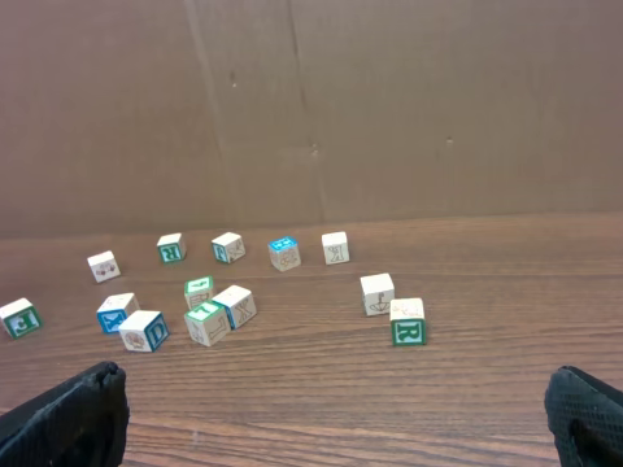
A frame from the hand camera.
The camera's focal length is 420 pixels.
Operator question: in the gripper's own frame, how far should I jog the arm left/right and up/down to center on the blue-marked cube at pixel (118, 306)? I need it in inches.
Left 9.8 in / down 7.5 in.
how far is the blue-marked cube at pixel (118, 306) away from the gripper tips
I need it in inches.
About 17.2 in.
